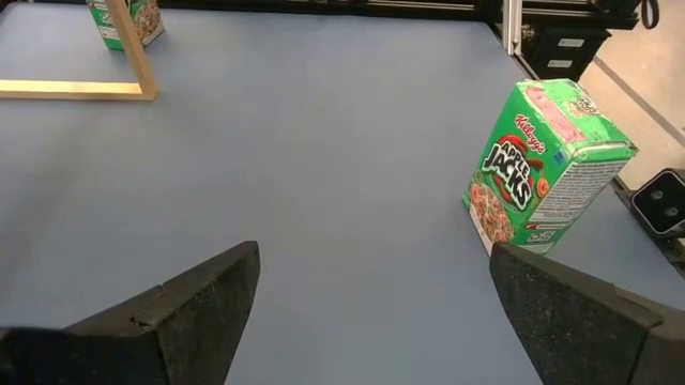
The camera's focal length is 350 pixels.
- Is the green cereal box located at (558,151) leftward or rightward of the gripper?
- Right, I think.
- Is the green cereal box located at (558,151) still farther away than 0.14 metres along the line the tool tip is pointing? (yes/no)
- No.
- What up/down adjustment of the end effector, in its own frame, centers it on the green cereal box located at (558,151)?
- Should be 0.013 metres up.
